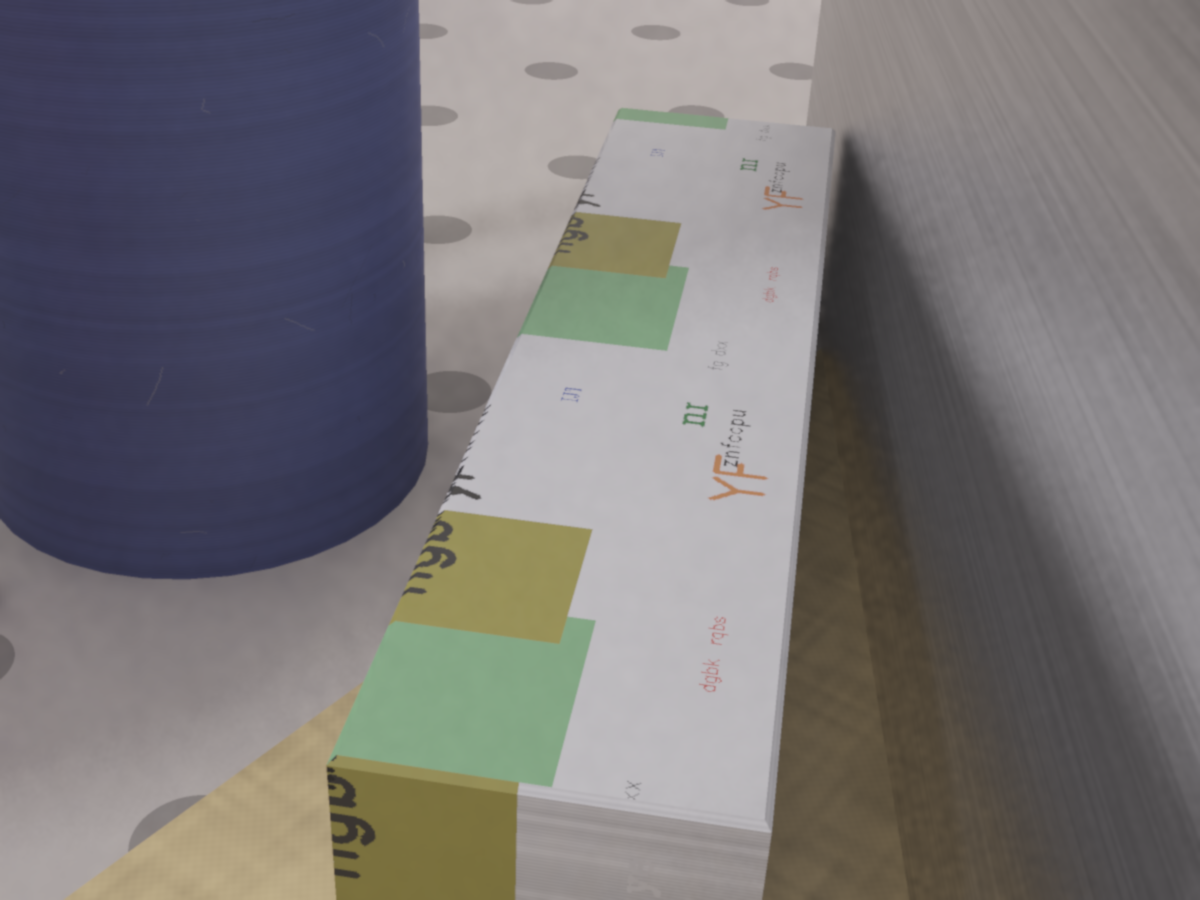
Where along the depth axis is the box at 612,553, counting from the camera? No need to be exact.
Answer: 18 cm
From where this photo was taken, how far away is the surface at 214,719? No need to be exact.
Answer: 21 cm
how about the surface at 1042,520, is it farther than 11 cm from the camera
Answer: yes
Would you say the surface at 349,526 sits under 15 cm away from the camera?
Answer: no
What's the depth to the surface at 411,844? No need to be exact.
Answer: 15 cm
